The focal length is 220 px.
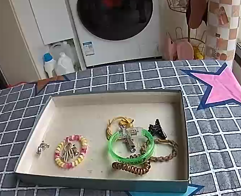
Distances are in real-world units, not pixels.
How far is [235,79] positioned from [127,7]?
1068 mm

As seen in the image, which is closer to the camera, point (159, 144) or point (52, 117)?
point (159, 144)

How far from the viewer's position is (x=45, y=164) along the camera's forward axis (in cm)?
38.1

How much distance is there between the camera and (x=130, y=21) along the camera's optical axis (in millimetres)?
1456

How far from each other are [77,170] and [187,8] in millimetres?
1196

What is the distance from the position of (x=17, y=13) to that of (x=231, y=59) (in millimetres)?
1251

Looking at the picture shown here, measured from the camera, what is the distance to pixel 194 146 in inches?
14.45

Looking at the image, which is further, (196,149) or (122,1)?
(122,1)

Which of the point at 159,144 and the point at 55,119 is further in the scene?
the point at 55,119

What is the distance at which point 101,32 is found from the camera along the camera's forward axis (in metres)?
1.516

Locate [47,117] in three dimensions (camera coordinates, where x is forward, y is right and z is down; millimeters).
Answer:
(473, -160, 38)

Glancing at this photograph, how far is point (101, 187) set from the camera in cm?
32.0

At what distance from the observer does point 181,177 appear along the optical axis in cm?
32.1

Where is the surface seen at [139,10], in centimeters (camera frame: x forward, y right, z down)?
(140.7, 11.9, -59.0)

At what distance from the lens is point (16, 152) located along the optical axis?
0.421m

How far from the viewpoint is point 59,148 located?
15.66 inches

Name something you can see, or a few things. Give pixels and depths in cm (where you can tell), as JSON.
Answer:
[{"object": "green bangle", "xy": [131, 147]}, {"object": "bead bracelet", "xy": [71, 151]}, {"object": "flat tray", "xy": [179, 134], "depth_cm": 39.0}, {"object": "brown coil tie", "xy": [131, 168]}]

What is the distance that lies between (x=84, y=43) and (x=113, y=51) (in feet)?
0.715
